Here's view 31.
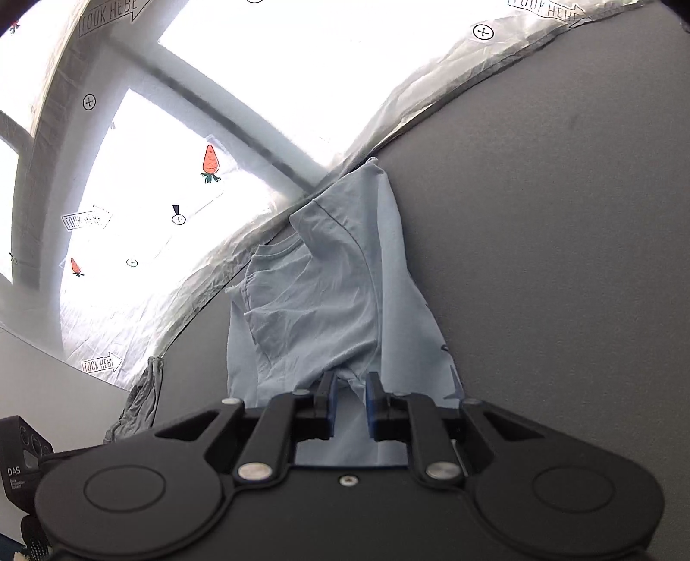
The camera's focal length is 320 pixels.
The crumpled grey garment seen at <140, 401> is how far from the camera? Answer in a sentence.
The depth of the crumpled grey garment seen at <140, 401> is 640 mm.
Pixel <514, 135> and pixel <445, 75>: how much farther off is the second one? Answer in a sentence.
Compared with pixel <514, 135>, pixel <445, 75> is farther from the lens by 99 mm.
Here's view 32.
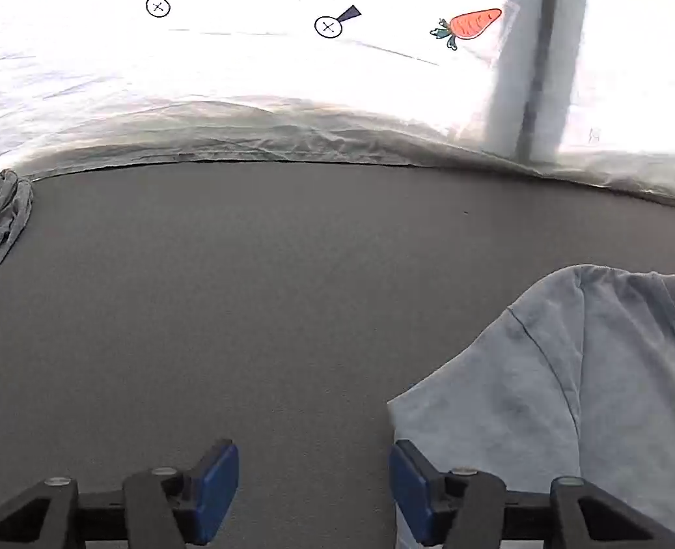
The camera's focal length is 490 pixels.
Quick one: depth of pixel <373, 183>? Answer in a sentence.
From the viewpoint of this photo, pixel <373, 183> is 524 mm away.
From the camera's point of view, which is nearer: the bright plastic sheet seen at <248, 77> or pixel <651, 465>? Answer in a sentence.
Comparing how far the bright plastic sheet seen at <248, 77> and pixel <651, 465> are from the camera, the nearer is pixel <651, 465>.
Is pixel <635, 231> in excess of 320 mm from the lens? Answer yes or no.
Yes
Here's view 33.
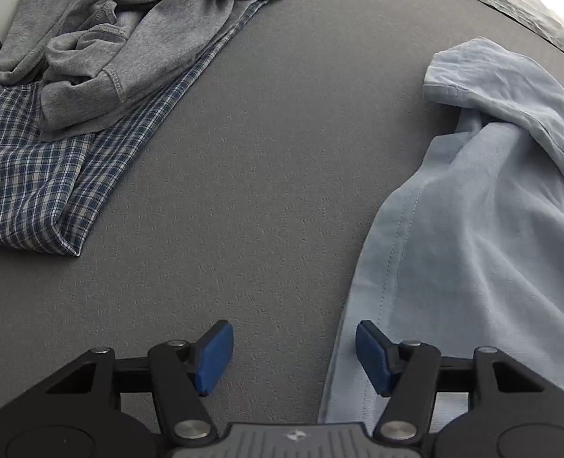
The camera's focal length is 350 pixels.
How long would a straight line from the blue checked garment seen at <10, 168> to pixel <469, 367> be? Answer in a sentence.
The direct distance between the blue checked garment seen at <10, 168> and pixel <469, 367> works out to 290 mm.
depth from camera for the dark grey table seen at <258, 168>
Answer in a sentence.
The scene depth at the dark grey table seen at <258, 168> is 224 mm.
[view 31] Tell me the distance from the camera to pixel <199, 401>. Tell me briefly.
The scene depth at pixel <199, 401> is 443 mm.
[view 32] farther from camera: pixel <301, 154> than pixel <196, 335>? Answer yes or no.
Yes
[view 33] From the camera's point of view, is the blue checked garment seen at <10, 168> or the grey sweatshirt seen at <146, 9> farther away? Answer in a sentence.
Between the grey sweatshirt seen at <146, 9> and the blue checked garment seen at <10, 168>, the more distant from the lens is the grey sweatshirt.
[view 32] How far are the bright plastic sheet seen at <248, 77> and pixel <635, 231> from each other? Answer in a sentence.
The bright plastic sheet seen at <248, 77> and pixel <635, 231> sit about 464 mm from each other.
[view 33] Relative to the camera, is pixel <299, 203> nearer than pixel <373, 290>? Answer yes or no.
No
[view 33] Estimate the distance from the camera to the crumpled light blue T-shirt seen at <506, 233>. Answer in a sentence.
The crumpled light blue T-shirt seen at <506, 233> appears at a camera distance of 187 mm.
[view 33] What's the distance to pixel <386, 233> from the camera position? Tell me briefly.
The z-distance from the camera to pixel <386, 233> is 181 mm.
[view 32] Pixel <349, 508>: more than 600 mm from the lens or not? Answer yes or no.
No
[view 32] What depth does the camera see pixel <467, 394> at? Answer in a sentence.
Relative to the camera, pixel <467, 394> sits at a depth of 323 mm.
